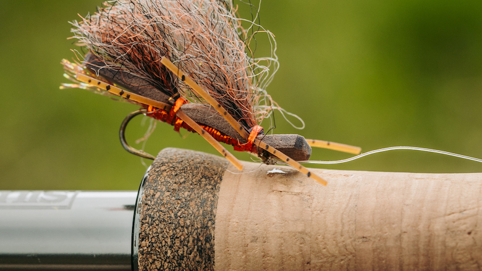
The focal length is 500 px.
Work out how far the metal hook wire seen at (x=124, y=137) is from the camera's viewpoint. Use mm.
65 millimeters

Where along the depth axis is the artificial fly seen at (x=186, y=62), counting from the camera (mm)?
60 millimeters

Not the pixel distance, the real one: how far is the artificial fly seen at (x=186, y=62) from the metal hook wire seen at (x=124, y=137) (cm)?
1.4 centimeters

